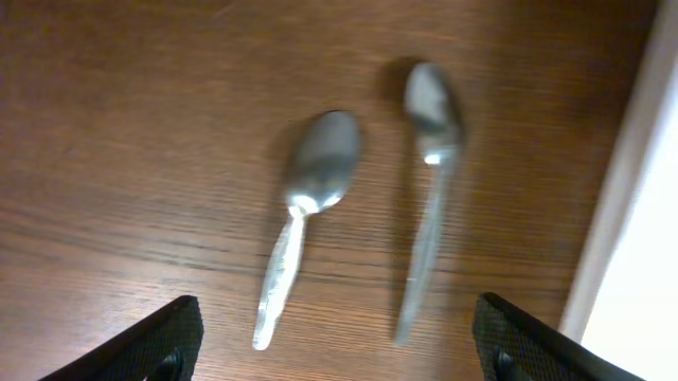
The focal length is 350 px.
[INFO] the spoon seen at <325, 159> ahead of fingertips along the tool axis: 74 mm
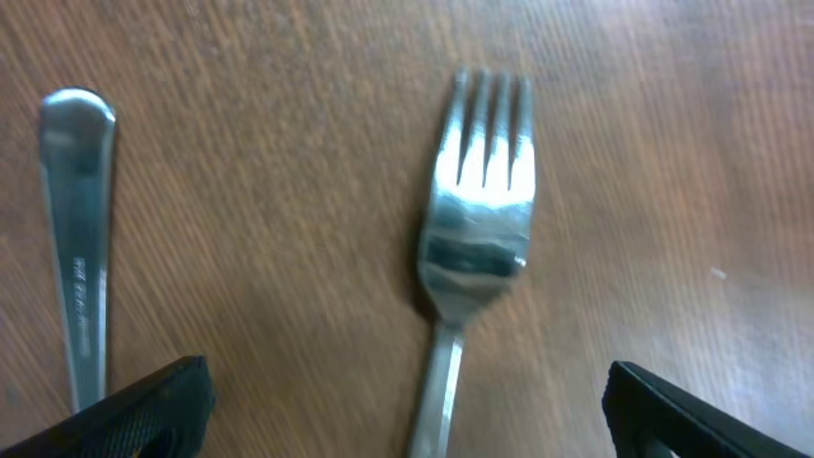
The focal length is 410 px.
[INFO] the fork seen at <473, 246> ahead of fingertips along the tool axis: 25 mm
